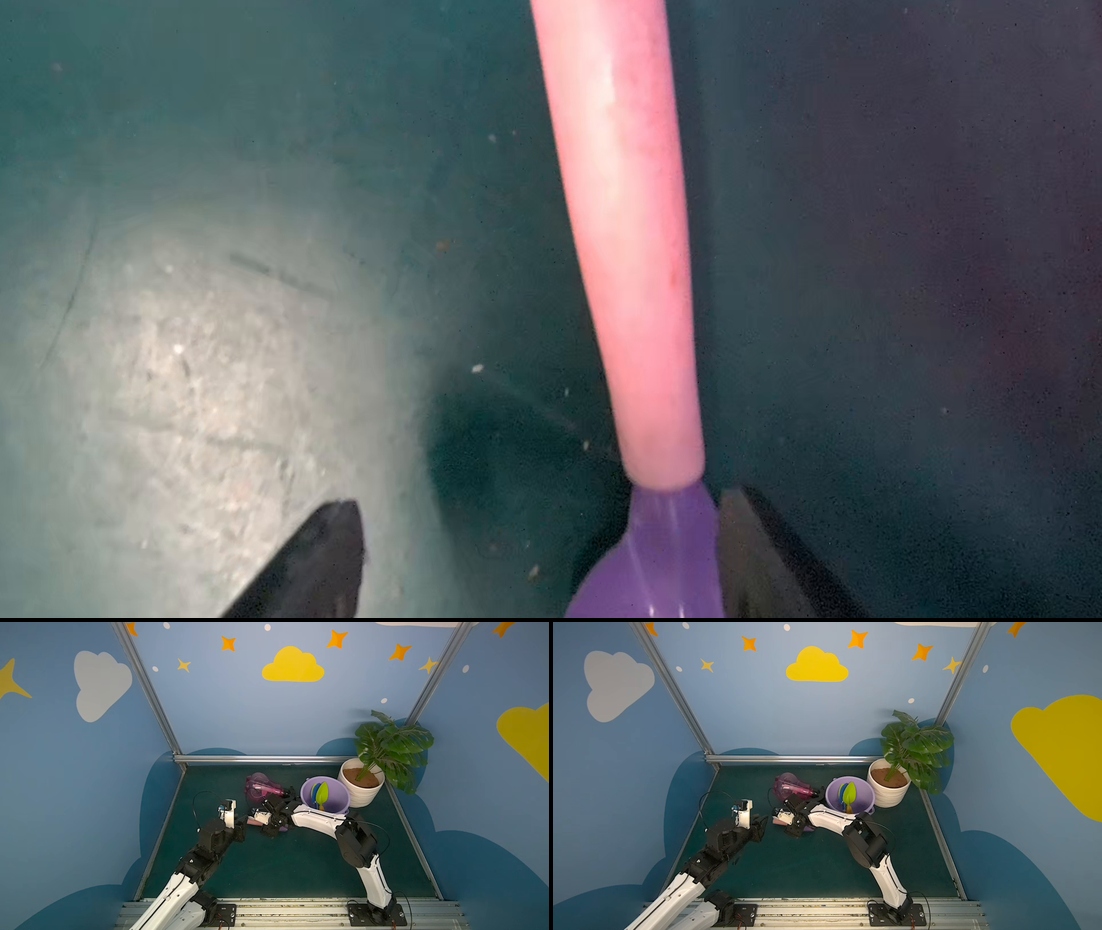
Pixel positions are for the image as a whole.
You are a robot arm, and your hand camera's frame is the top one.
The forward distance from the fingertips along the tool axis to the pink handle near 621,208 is 3.1 cm.
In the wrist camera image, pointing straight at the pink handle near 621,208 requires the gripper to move up.
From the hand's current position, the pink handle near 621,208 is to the right.
